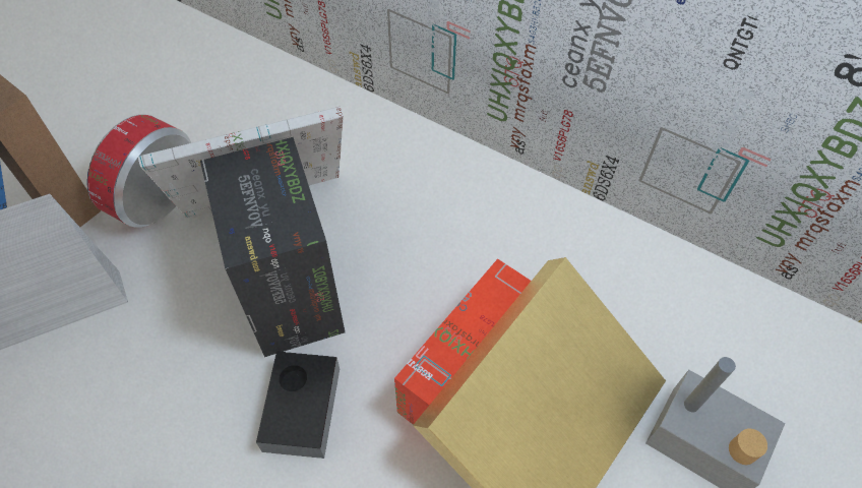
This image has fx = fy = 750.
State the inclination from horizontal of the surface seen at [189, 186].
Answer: roughly 67 degrees
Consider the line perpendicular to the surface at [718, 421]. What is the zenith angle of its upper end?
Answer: roughly 0 degrees
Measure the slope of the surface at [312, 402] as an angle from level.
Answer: roughly 0 degrees
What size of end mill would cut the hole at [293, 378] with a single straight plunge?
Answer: roughly 19 millimeters
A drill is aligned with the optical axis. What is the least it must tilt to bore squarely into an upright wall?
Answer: roughly 58 degrees
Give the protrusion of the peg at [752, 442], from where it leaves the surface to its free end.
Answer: roughly 17 millimeters
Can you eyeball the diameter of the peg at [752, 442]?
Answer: roughly 18 millimeters
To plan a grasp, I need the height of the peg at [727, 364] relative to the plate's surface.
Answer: roughly 68 millimeters
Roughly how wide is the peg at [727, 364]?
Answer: roughly 10 millimeters
